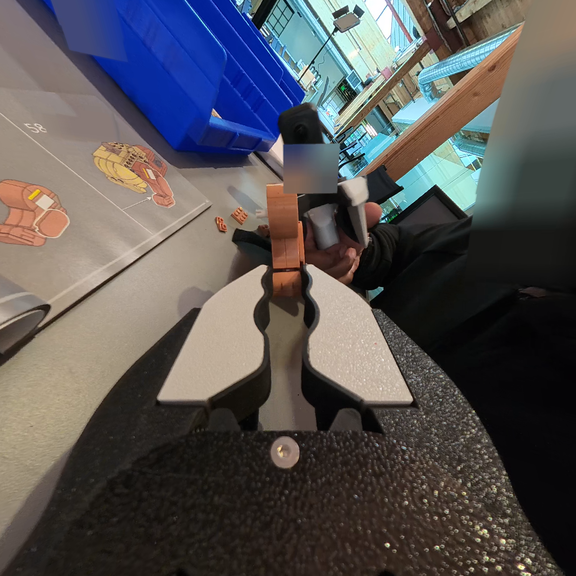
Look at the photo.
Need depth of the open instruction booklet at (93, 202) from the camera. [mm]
approx. 154 mm

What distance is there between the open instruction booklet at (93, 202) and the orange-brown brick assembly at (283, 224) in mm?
approx. 124 mm

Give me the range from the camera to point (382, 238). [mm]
approx. 398 mm

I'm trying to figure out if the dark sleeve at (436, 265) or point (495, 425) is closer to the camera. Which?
point (495, 425)

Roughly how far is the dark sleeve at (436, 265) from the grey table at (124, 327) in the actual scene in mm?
approx. 381 mm

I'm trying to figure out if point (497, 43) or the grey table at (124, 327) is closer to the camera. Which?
the grey table at (124, 327)

